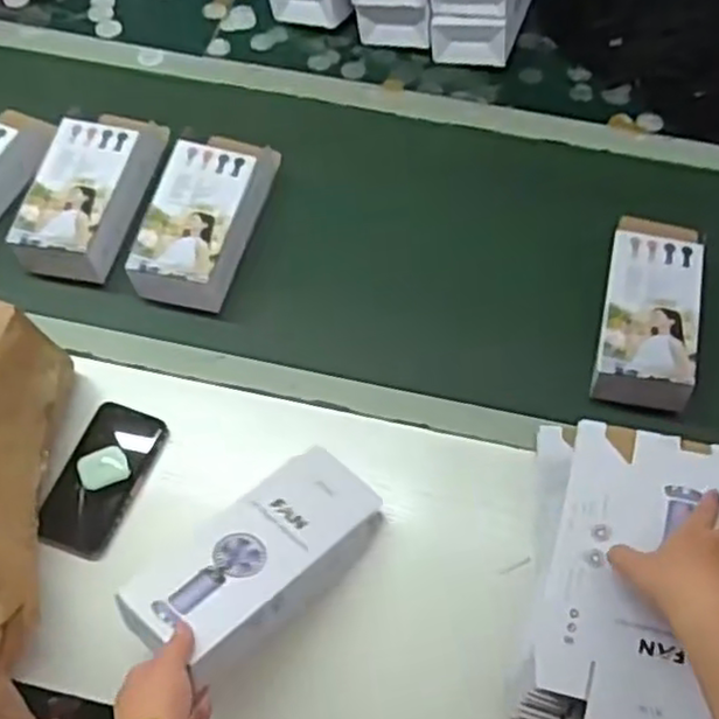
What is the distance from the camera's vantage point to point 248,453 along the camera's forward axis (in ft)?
2.714

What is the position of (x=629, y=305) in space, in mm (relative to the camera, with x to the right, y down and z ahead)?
(280, -50, 817)

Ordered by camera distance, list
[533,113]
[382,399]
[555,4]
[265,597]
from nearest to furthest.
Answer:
[265,597] < [382,399] < [533,113] < [555,4]

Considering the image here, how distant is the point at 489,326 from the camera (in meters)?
0.850

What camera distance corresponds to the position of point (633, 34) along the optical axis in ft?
3.388

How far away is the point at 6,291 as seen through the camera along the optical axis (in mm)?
921

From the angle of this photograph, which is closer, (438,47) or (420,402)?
(420,402)

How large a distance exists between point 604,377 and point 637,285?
0.110 meters

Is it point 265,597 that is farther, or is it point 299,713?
point 299,713

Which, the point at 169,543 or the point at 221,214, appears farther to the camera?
the point at 221,214

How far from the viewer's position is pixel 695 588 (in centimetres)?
53.6

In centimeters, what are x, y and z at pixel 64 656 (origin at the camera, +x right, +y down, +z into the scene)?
(-28.5, 28.6, 70.3)

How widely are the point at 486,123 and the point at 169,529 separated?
0.613 metres

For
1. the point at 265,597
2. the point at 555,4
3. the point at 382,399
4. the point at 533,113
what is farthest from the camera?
the point at 555,4

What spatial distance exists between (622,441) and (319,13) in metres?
0.694

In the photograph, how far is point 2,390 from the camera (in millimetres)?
693

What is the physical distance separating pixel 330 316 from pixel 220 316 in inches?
4.89

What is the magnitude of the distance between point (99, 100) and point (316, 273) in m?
0.381

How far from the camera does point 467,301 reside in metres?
0.861

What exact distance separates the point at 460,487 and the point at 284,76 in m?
0.583

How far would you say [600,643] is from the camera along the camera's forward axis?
601 mm

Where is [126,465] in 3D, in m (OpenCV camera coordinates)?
(-0.236, 0.111, 0.777)

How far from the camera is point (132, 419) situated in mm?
816
